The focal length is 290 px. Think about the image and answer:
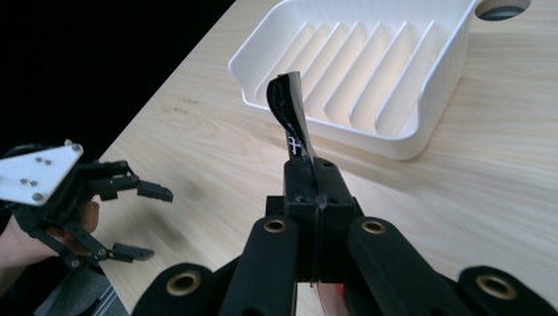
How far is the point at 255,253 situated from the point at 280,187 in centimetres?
26.6

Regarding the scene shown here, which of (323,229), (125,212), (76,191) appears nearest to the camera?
(323,229)

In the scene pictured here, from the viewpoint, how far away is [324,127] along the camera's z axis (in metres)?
0.28

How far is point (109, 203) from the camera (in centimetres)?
47.9

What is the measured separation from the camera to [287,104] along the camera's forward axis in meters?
0.11

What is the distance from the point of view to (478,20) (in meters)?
0.32

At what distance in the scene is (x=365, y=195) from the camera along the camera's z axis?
277mm

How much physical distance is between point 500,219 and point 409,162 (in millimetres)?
83

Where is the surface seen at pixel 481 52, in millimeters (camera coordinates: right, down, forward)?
(215, -113, 300)

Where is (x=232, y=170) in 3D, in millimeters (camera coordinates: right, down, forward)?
(-61, 15, 381)

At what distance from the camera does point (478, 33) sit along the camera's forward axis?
31.4 cm

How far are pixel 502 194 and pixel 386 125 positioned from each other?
4.09 inches

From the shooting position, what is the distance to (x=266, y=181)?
0.34m

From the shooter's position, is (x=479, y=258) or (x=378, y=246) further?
(x=479, y=258)

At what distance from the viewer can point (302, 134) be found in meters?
0.11

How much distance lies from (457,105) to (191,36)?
0.81 meters

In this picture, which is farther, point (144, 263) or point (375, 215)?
point (144, 263)
